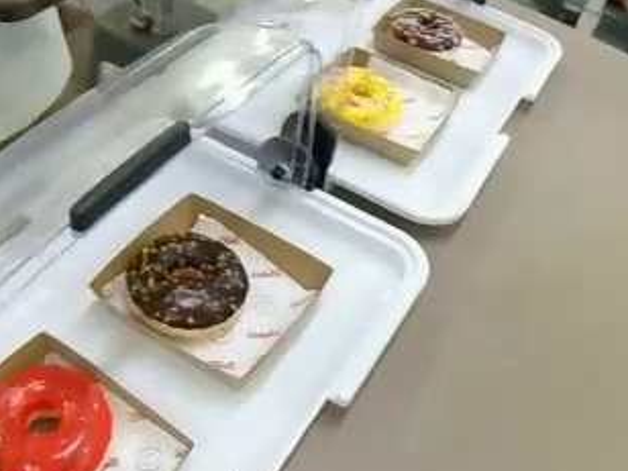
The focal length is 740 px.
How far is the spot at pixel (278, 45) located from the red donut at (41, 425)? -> 29.9 centimetres
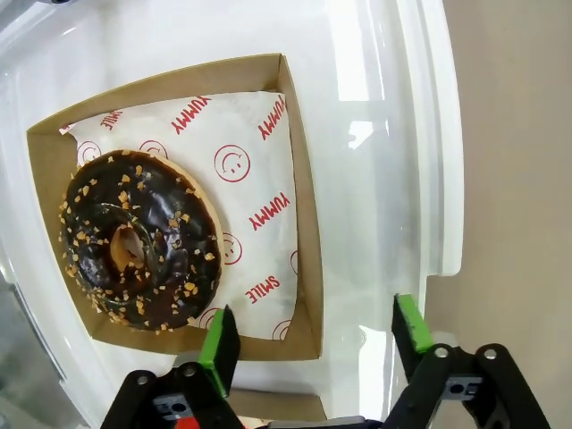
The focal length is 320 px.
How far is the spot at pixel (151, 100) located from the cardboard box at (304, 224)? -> 9.6 centimetres
